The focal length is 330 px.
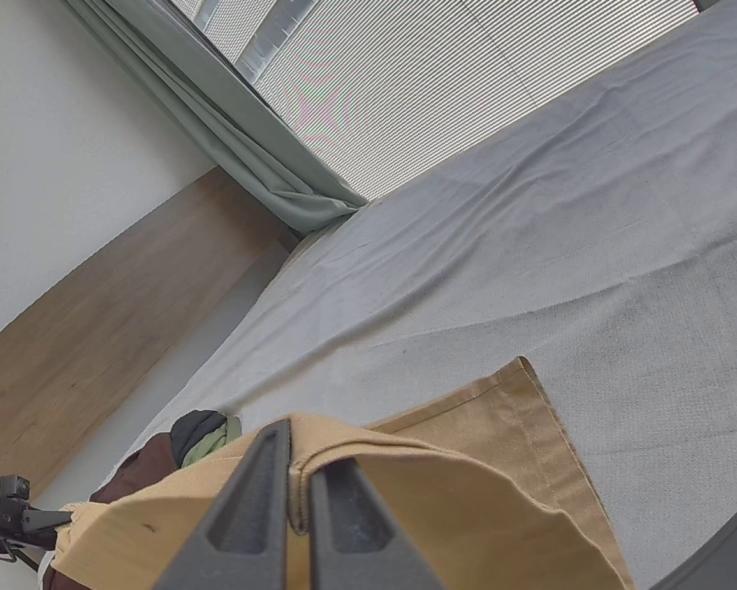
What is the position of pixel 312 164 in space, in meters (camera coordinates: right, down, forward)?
(-0.186, -0.456, 1.085)

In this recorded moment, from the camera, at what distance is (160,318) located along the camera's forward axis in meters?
0.89

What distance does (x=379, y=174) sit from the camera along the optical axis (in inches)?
43.63

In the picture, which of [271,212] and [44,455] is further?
[271,212]

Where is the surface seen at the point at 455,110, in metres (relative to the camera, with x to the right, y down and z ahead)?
(0.277, -0.530, 0.891)

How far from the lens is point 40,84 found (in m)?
0.69

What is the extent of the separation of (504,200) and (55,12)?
6.368 feet

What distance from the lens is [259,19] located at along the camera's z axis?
819 mm

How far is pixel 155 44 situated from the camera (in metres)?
0.82

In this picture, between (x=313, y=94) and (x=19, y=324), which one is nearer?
(x=19, y=324)

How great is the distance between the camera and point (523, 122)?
2.362 ft

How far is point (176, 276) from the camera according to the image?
37.68 inches

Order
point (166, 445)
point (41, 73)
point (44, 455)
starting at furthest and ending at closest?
point (41, 73)
point (44, 455)
point (166, 445)

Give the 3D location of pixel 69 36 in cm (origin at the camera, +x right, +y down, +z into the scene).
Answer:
(-123.7, -109.8, 76.3)

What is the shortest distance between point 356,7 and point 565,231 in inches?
34.28

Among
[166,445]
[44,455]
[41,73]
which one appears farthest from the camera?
[41,73]

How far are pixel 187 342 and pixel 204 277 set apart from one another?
9.04 inches

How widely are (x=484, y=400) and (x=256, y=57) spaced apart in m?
1.20

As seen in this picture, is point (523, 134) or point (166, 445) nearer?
point (166, 445)

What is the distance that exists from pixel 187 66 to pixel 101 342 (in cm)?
98.8

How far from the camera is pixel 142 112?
98.7 centimetres

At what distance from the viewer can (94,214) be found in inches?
31.97

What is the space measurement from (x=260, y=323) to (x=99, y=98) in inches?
43.64
